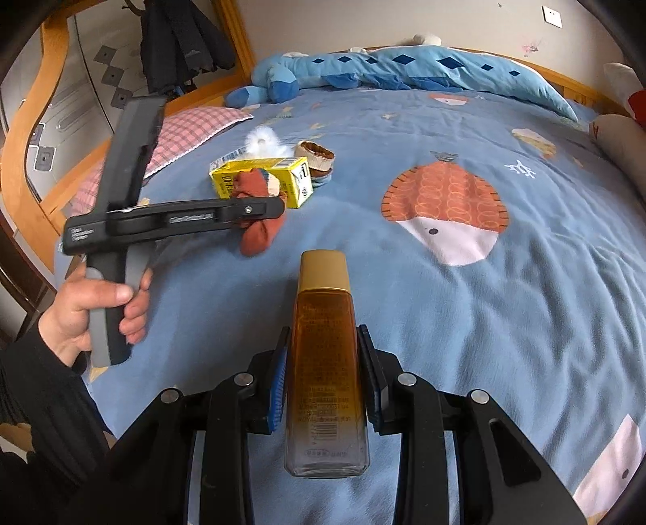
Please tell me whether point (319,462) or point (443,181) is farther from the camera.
point (443,181)
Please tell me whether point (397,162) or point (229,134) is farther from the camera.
point (229,134)
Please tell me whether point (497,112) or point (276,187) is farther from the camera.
point (497,112)
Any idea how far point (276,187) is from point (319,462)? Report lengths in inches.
7.9
